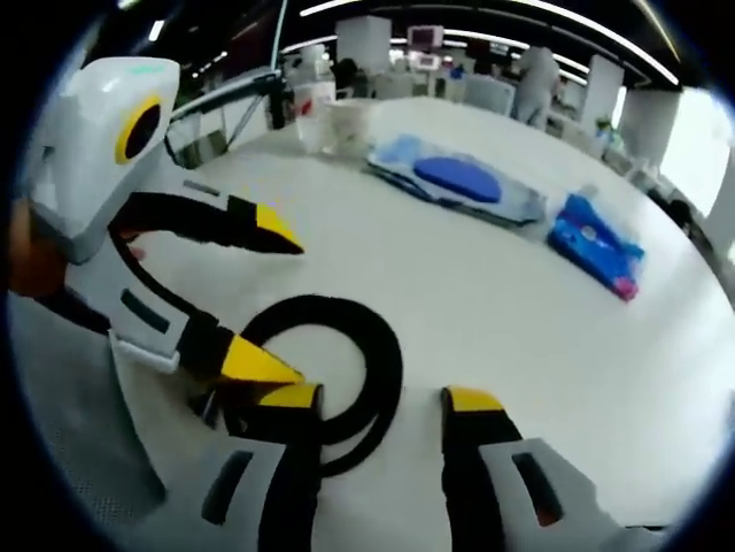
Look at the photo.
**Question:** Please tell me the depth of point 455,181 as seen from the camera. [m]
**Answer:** 0.246 m.

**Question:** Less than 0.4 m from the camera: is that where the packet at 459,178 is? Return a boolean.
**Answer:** True

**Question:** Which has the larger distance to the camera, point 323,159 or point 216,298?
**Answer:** Point 323,159.

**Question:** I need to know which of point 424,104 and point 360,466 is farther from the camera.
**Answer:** Point 424,104.

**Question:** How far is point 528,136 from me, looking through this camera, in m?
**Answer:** 0.523 m.

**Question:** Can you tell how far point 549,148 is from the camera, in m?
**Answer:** 0.466 m.

